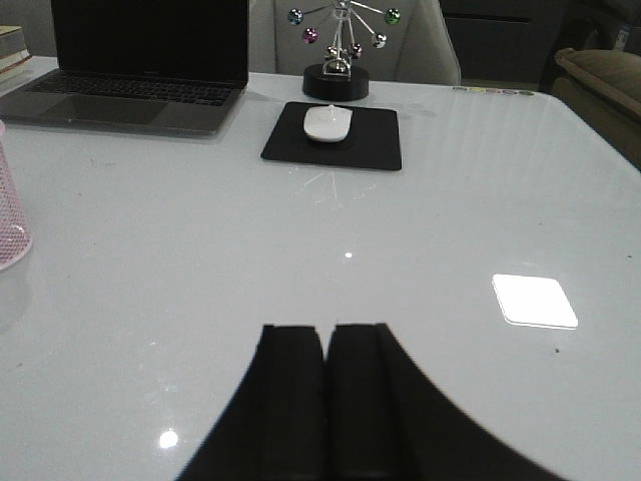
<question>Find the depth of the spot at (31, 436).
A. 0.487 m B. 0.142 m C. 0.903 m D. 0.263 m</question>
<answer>D</answer>
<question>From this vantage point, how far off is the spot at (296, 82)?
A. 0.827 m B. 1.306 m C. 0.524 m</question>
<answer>A</answer>
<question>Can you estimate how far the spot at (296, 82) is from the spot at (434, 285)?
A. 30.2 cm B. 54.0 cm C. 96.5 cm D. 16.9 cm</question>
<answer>B</answer>
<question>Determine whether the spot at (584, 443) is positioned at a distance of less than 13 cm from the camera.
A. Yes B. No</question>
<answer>B</answer>
